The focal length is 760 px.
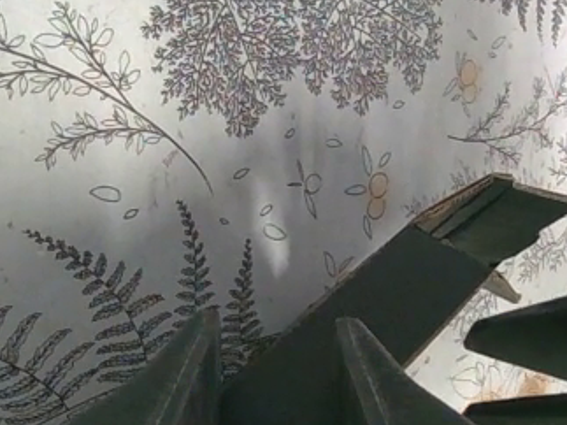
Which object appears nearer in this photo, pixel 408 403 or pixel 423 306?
pixel 408 403

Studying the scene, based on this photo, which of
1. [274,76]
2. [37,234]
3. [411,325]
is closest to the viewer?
[411,325]

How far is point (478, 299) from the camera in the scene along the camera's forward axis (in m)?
0.317

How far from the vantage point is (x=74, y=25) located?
0.179 meters

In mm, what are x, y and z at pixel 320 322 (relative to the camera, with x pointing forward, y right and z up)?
(161, 8, -23)

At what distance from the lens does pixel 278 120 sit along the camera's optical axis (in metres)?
0.225

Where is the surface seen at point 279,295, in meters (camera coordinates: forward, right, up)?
(0.239, -0.001, -0.026)

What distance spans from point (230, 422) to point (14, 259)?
0.225ft

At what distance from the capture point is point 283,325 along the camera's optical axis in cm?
24.2

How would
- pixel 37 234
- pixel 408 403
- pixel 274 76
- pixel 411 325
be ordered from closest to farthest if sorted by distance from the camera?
pixel 408 403 < pixel 411 325 < pixel 37 234 < pixel 274 76

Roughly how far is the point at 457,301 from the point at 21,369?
106mm

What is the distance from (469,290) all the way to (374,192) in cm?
9.8

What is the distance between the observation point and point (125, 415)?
0.302 ft

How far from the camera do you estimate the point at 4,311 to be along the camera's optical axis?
17.9 centimetres

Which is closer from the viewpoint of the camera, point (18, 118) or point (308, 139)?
point (18, 118)

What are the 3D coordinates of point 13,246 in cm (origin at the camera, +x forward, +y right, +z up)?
(17.8, -6.4, -0.8)

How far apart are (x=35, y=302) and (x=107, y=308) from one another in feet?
0.065

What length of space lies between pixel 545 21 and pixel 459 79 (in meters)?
0.061

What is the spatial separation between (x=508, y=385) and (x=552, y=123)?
0.121m

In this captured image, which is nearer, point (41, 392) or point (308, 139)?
point (41, 392)

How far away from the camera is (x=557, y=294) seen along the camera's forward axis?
14.22 inches

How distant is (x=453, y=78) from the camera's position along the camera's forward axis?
27.9cm

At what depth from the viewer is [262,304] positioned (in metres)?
0.235
